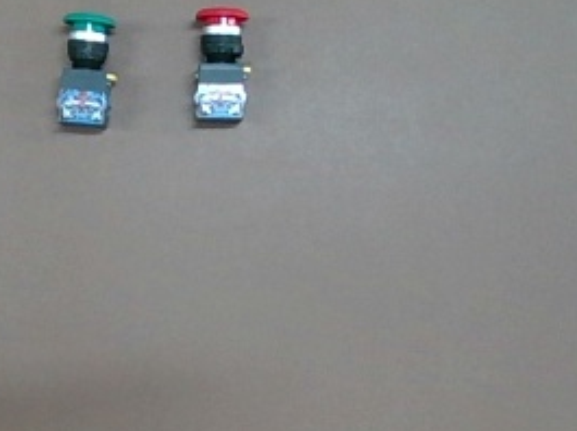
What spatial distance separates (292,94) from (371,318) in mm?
180

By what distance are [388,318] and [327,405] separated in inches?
3.24

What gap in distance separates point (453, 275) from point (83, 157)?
0.296 metres

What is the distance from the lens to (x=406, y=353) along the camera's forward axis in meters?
0.660

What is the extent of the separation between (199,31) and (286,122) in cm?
9.4

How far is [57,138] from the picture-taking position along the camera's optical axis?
24.86 inches

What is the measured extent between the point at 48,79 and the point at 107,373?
0.227m

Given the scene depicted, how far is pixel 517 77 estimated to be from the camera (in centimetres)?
67.2

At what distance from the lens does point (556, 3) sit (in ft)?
2.218

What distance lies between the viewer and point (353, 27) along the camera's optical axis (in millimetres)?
659

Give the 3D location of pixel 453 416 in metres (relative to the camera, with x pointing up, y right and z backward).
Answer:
(-0.158, 0.129, -0.664)

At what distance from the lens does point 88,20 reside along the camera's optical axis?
60.8cm

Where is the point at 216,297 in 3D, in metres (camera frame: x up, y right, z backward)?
(-0.063, -0.056, -0.644)

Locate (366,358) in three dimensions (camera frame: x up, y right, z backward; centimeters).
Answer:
(-11.1, 6.0, -65.7)

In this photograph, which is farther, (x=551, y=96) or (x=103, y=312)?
(x=551, y=96)

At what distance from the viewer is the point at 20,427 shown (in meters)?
0.624

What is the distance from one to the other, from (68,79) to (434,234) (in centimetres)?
29.6

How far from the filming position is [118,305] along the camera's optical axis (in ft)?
2.083

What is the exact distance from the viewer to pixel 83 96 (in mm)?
608
